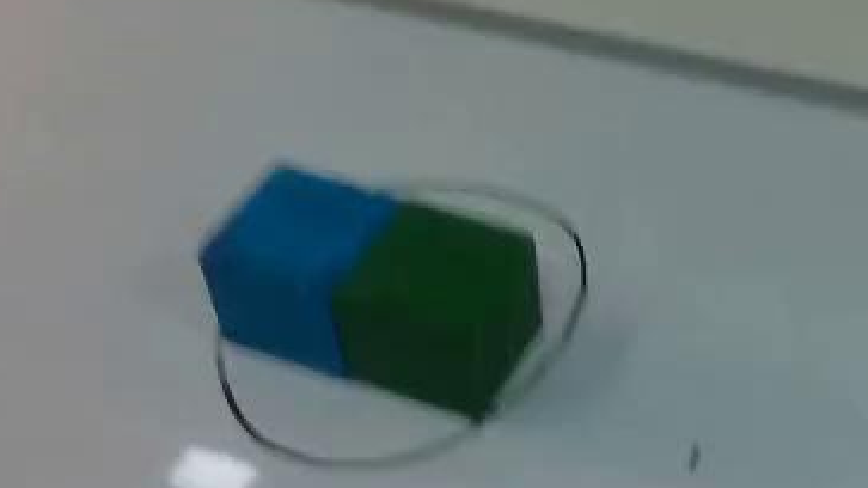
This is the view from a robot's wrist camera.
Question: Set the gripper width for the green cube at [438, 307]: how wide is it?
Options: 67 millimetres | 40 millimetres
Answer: 67 millimetres

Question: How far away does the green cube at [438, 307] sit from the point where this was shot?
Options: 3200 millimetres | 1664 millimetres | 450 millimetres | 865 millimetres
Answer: 450 millimetres

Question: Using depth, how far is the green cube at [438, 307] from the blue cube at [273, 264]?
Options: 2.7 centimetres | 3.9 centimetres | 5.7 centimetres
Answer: 5.7 centimetres

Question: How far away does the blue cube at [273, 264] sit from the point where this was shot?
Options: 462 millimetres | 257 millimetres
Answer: 462 millimetres

